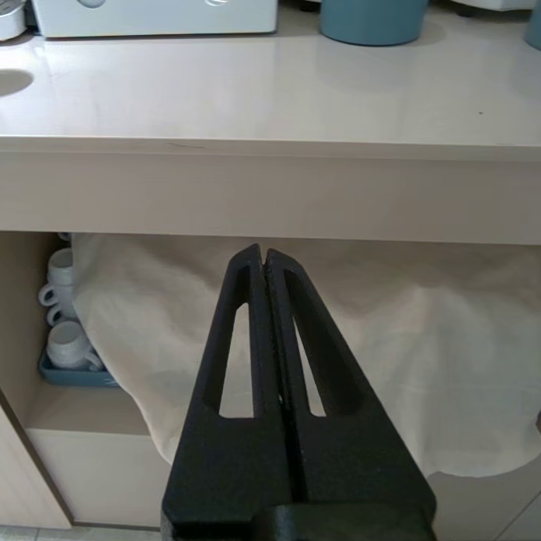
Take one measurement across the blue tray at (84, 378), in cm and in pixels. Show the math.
Physical size: about 12.3 cm
Opposite edges: (39, 365), (109, 386)
Size in the image = sqrt((109 - 39)^2 + (386 - 365)^2) = 73 px
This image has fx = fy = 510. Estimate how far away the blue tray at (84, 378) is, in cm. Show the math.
Depth = focal length * physical size / size in the image = 510 * 12.3 / 73 = 85.9 cm
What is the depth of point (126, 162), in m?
0.45
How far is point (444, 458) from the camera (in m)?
0.76
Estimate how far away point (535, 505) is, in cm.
85.0
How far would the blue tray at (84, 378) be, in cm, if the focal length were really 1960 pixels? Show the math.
Depth = focal length * physical size / size in the image = 1960 * 12.3 / 73 = 330.2 cm
